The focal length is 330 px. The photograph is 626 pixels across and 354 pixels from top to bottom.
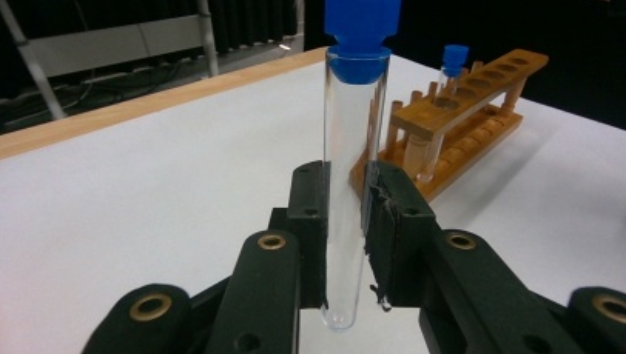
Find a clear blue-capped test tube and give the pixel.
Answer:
(352, 171)

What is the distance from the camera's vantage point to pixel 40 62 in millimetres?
1342

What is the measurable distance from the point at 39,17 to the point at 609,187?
1.952 meters

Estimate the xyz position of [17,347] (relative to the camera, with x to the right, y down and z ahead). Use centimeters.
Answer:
(-16.6, 9.6, 18.7)

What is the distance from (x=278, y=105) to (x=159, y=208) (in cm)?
21.1

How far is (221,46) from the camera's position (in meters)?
2.213

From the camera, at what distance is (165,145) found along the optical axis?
1.147 feet

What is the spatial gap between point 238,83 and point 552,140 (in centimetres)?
43.2

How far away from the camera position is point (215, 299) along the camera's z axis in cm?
6.8

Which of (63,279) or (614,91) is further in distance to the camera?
(614,91)

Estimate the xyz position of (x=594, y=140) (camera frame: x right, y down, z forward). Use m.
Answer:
(0.332, -0.043, 0.391)

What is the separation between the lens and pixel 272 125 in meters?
0.390

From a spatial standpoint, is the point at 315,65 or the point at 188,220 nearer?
the point at 188,220

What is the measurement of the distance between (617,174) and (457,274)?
401 millimetres

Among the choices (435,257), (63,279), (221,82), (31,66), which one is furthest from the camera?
(31,66)

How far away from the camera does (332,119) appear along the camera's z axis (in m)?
0.071

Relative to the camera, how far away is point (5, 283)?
0.217 m

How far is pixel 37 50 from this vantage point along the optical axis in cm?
131.8
